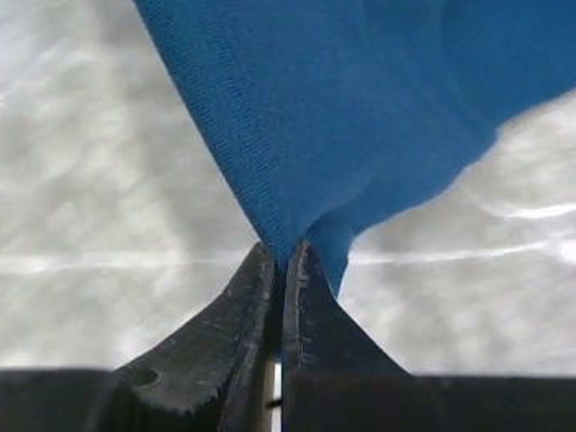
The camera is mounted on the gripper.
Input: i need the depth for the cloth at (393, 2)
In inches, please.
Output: Somewhere near 11.4 in.
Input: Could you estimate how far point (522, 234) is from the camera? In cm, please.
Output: I'd say 36.6 cm.
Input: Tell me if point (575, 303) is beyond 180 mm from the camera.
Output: Yep
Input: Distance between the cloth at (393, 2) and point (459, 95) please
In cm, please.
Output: approx 6.2 cm
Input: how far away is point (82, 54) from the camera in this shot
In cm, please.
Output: I'd say 31.8 cm.
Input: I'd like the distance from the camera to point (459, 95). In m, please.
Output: Roughly 0.322 m.
